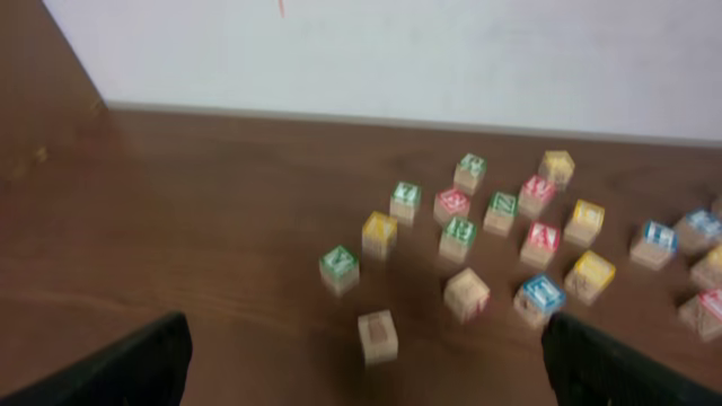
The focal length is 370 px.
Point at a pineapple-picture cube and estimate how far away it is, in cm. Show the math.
Location: (469, 173)
Opposite edges: (456, 167), (482, 180)
Span in the image = √((482 − 456)² + (180 − 167)²) = 29 px
Real span ≈ 3.7 cm
Distance from the camera = focal length × real span ÷ span in the image = 370 × 3.7 ÷ 29 = 47.2 cm
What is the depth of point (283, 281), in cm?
39.1
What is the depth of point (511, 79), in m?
0.507
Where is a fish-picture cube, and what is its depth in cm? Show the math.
Location: (539, 298)
Opposite edges: (521, 316), (554, 283)
Span in the image = √((554 − 521)² + (316 − 283)²) = 47 px
Real span ≈ 4.5 cm
Distance from the camera = focal length × real span ÷ span in the image = 370 × 4.5 ÷ 47 = 35.4 cm
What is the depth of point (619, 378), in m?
0.068
